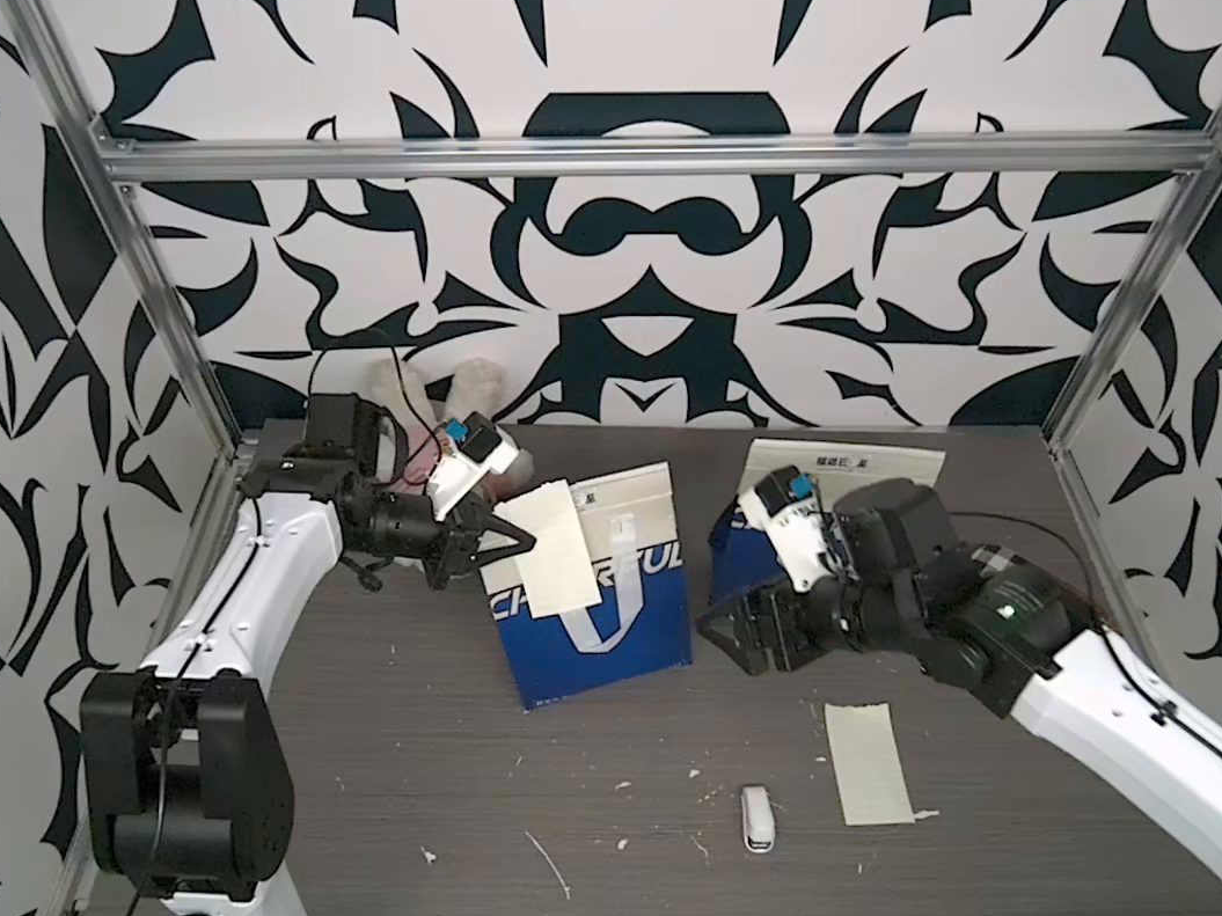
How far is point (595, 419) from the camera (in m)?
1.264
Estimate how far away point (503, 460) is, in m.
0.746
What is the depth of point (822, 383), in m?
1.221
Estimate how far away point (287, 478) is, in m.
0.641
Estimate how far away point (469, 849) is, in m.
0.869
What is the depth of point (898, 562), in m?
0.565
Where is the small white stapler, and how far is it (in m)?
(760, 832), 0.847 m
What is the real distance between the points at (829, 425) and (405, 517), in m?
0.725
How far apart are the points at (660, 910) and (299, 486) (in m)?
0.519
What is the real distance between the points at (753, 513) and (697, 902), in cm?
40.0
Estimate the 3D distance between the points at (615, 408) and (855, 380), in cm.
33.7
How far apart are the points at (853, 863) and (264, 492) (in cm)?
64.4
